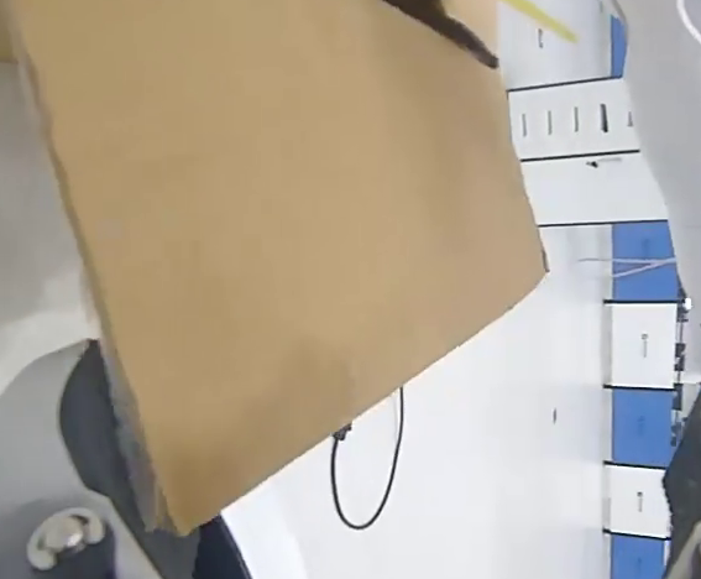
Prompt: Tell me the distance between the spot at pixel (x=629, y=453) and the spot at pixel (x=538, y=48). In centimetres, please. Answer in JSON.
Response: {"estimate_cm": 367}

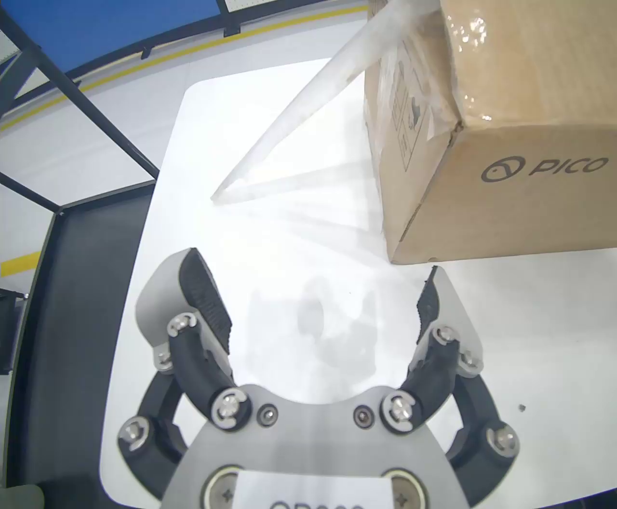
Prompt: Tell me the distance between the spot at pixel (x=474, y=115) and the spot at pixel (x=399, y=78). In centimetres, please. Answer in JSON.
Response: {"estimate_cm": 9}

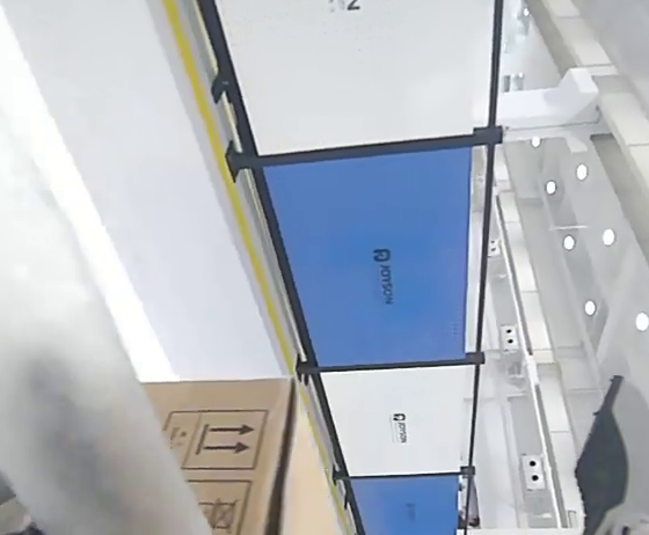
Prompt: Tell me the distance between the spot at pixel (x=369, y=240) and the spot at pixel (x=321, y=395). In centimetres, please. Answer in JSON.
Response: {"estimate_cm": 123}

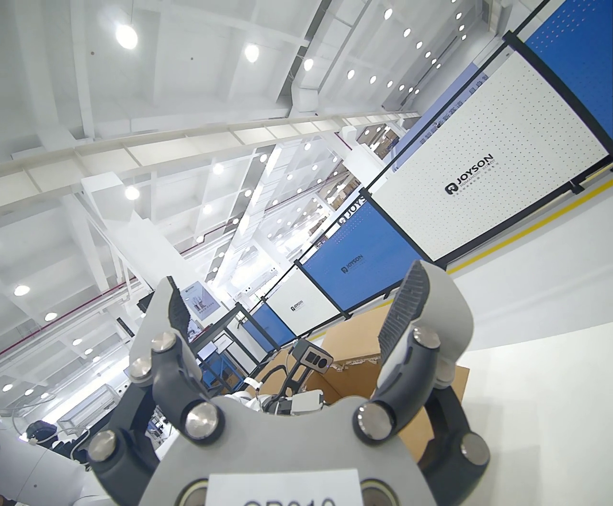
Prompt: Tell me the distance between the spot at pixel (x=430, y=367) and the spot at pixel (x=538, y=199). In centimetres, please. Answer in JSON.
Response: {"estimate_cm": 241}

